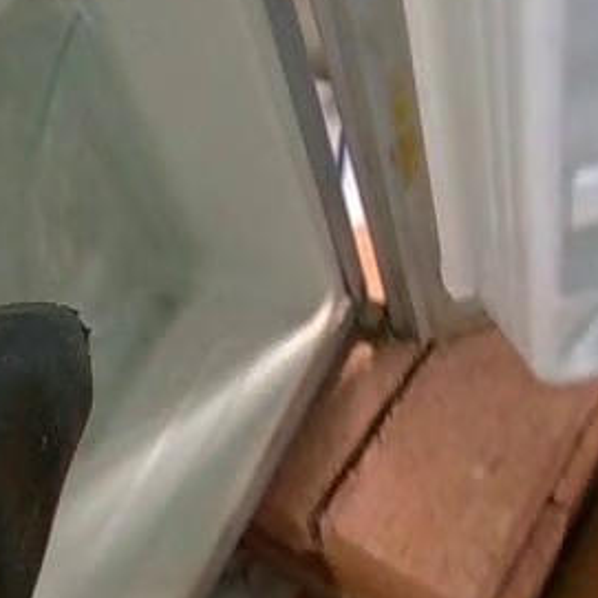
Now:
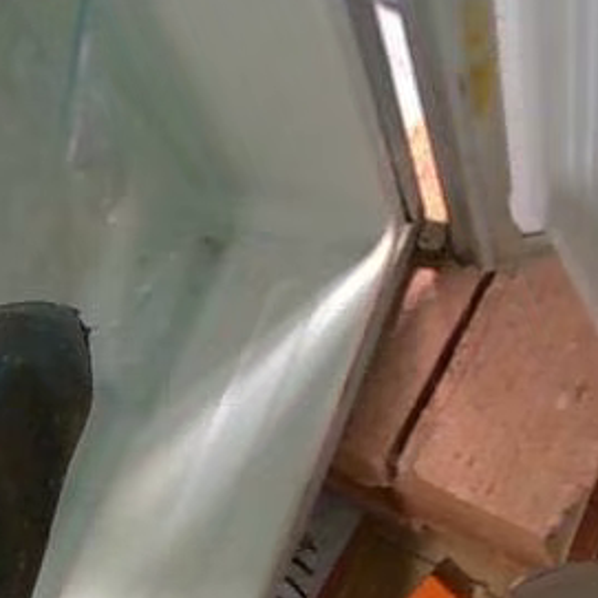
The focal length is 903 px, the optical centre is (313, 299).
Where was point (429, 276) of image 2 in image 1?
[366, 350]
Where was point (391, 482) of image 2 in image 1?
[315, 543]
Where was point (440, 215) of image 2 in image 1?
[379, 293]
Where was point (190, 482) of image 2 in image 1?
[118, 513]
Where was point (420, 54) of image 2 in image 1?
[354, 129]
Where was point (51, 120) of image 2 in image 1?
[22, 162]
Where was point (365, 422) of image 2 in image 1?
[294, 480]
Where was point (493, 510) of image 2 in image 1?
[406, 570]
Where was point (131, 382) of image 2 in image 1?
hidden
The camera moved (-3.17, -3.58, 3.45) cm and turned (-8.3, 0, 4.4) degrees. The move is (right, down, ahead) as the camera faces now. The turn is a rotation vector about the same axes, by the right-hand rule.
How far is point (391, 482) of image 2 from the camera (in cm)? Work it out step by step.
Match in image 1: (315, 543)
Lens distortion: small
Without the rotation = (315, 543) rotated by (8.3, 0, -4.4) degrees = (328, 406)
Shift in y = 406 - 482 = -76 px
Pixels from centre = 406 - 299 = 107 px
Depth = (focal length × move down - pixels from centre × move ahead) / shift = (903 × (-3.58) - 107 × 3.45) / (-76) = (-3232.74 - 369.15) / (-76) = -3601.89 / (-76) = 47.4 cm
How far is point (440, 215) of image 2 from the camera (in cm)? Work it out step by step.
Match in image 1: (379, 293)
Lens distortion: small
Without the rotation = (379, 293) rotated by (8.3, 0, -4.4) degrees = (374, 156)
Shift in x = 374 - 440 = -66 px
Pixels from centre = 374 - 313 = 61 px
Depth = (focal length × move right - pixels from centre × move ahead) / shift = (903 × (-3.17) - 61 × 3.45) / (-66) = (-2862.51 - 210.45) / (-66) = -3072.96 / (-66) = 46.6 cm
